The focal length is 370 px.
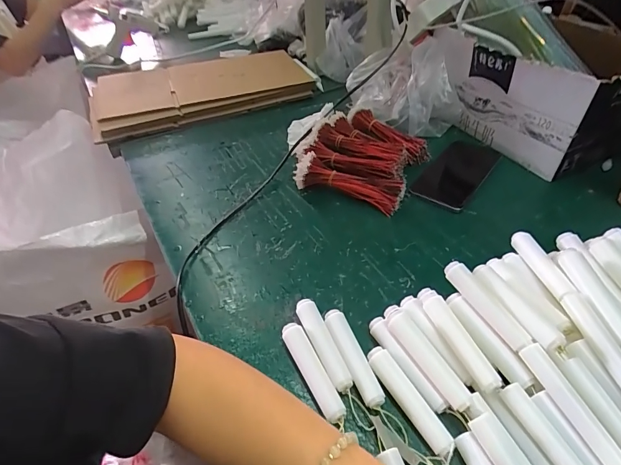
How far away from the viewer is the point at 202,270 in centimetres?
42.4

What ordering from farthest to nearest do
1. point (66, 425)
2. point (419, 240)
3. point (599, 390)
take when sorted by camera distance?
point (419, 240)
point (599, 390)
point (66, 425)

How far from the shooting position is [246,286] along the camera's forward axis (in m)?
0.40

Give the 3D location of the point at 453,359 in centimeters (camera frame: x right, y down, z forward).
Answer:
(11.8, 10.4, 30.9)

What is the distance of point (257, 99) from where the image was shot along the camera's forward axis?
67.5 cm

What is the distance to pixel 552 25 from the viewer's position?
1.813 ft

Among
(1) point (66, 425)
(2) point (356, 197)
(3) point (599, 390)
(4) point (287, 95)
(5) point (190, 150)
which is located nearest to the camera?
(1) point (66, 425)

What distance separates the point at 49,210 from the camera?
29.07 inches

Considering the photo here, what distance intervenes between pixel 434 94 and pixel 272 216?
0.950ft

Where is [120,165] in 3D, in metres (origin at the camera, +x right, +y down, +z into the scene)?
(-0.401, -0.143, 0.791)

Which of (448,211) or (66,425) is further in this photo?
(448,211)

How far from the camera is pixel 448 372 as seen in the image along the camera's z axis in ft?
0.96

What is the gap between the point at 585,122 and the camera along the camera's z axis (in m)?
0.44

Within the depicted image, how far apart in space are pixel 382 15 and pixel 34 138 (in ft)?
1.97

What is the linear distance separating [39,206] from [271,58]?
0.54m

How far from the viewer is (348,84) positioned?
0.58 metres

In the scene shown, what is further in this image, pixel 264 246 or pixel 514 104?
pixel 514 104

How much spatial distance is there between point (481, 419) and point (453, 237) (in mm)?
218

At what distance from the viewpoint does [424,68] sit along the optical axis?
1.709ft

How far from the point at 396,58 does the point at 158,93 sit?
0.46m

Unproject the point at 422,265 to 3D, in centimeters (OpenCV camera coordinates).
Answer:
(12.3, 3.6, 41.0)

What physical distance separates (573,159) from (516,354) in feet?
1.06

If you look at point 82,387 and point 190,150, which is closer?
point 82,387
